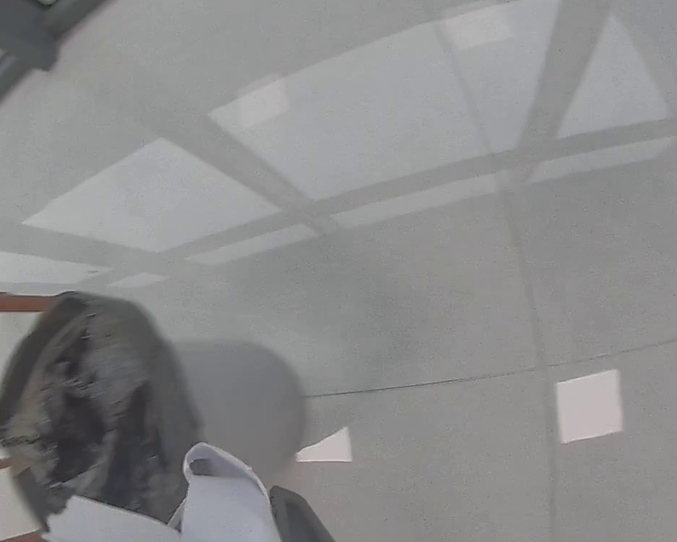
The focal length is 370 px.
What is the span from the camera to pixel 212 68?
55.3 centimetres

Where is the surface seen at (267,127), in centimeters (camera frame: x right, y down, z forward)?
(-9.6, -20.7, 51.2)

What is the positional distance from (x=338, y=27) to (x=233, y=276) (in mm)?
393

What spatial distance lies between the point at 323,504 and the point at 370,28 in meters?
0.644

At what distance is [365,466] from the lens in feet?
1.400

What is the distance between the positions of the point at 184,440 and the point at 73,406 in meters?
0.163

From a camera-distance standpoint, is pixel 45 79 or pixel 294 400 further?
pixel 45 79

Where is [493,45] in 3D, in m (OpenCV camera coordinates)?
(0.208, -0.284, 0.436)

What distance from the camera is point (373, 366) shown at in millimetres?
440

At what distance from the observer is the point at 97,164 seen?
615mm

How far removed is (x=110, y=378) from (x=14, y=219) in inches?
31.58

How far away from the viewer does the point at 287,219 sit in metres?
0.490

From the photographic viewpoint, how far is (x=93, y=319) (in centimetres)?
24.3

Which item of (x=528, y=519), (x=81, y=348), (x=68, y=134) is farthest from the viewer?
(x=68, y=134)

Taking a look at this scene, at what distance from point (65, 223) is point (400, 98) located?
66.8 cm

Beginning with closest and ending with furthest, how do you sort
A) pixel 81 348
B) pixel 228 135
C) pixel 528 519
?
pixel 81 348
pixel 528 519
pixel 228 135

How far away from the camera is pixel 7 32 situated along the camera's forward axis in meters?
0.570

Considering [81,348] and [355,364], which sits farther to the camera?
[355,364]

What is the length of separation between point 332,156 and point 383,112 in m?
0.086

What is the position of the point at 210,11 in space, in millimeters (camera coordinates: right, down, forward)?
(-204, -474, 570)

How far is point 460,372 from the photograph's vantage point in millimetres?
413

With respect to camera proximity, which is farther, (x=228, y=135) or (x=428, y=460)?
(x=228, y=135)

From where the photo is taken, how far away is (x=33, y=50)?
65.1cm
